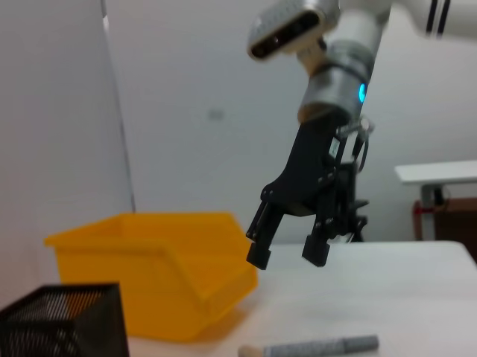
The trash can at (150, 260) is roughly 23.5 cm across.
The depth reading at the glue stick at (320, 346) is 43.3 cm.
